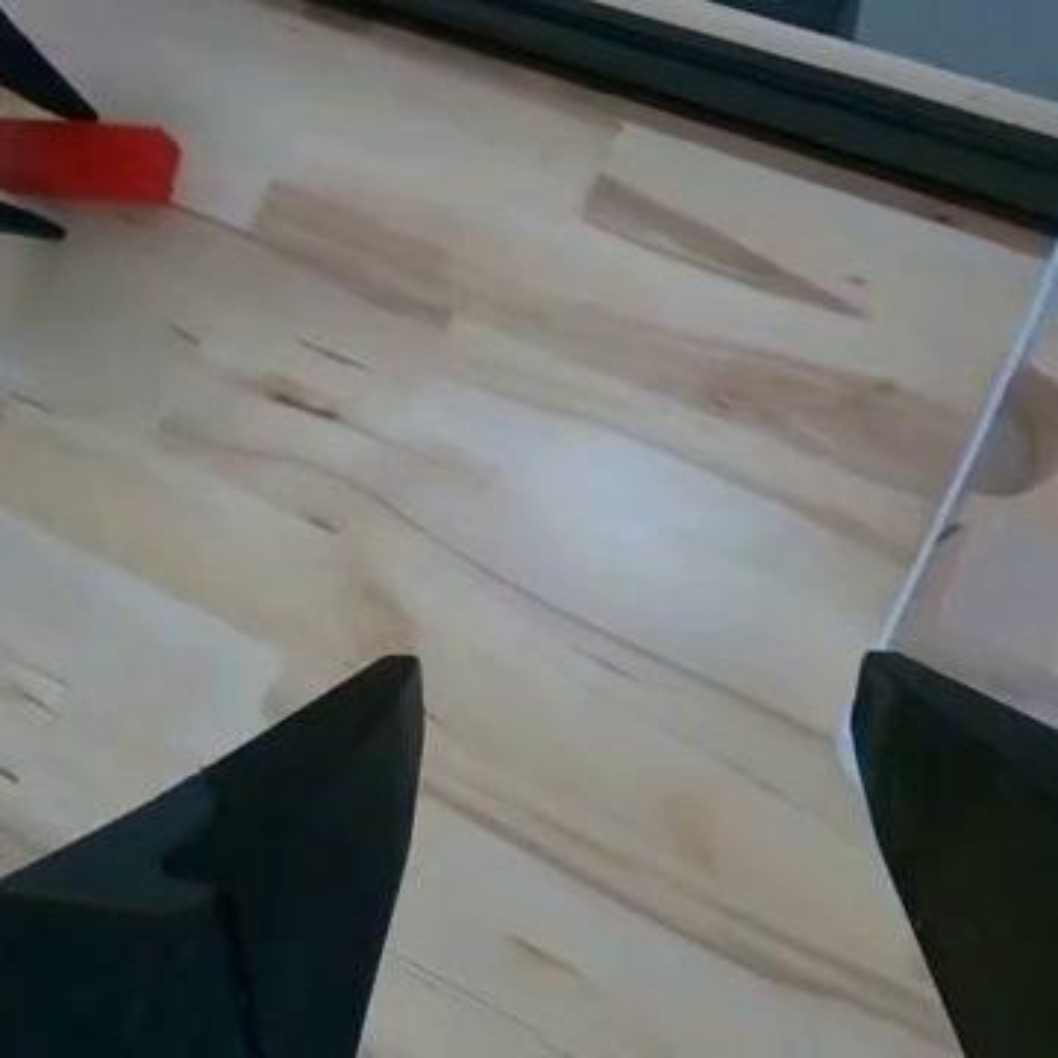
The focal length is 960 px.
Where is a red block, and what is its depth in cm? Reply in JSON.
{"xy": [54, 160], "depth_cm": 36.4}
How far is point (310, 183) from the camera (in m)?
0.36
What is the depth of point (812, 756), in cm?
28.8
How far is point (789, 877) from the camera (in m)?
0.28
